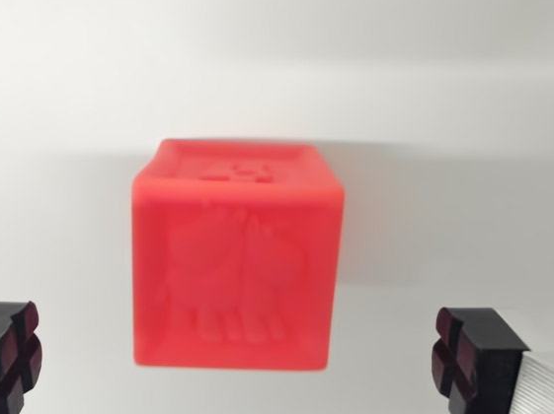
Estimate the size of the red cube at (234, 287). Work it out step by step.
Real span ≈ 7.2 cm
Edge pixels: (232, 366), (239, 142)
Span in pixels = sqrt((239 - 232)^2 + (366 - 142)^2) = 224 px
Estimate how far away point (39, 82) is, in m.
0.165
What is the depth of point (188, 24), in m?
0.160
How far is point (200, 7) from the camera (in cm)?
15.8
